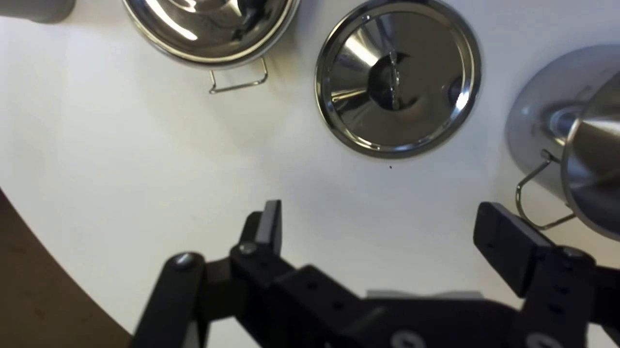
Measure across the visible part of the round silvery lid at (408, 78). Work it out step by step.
Physical span: about 9.9 cm
Edges: (316, 78), (479, 78)
Apparent span = 479 - 316 = 163 px
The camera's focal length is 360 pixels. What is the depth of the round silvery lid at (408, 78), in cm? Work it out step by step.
Depth = focal length * physical span / apparent span = 360 * 9.9 / 163 = 21.9 cm
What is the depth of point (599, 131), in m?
0.151
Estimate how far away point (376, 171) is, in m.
0.244
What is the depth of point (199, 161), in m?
0.255
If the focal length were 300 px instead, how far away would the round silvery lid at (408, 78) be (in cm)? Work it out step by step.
Depth = focal length * physical span / apparent span = 300 * 9.9 / 163 = 18.2 cm
